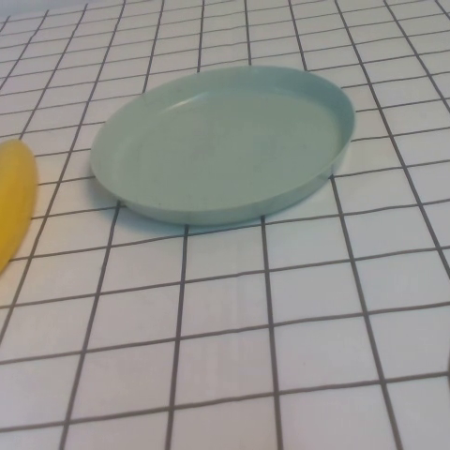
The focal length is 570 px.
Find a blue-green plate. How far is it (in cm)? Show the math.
Location: (225, 145)
Edges: (92, 165), (353, 127)
Size in pixels = sqrt((353 - 92)^2 + (165 - 127)^2) = 264 px
Actual size: about 18.2 cm
Distance = focal length * actual size / size in pixels = 570 * 18.2 / 264 = 39.3 cm
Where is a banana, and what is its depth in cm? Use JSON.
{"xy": [8, 166], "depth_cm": 37.7}
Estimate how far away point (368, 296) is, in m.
0.301
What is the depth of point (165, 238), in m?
0.355
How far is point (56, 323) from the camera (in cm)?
31.4
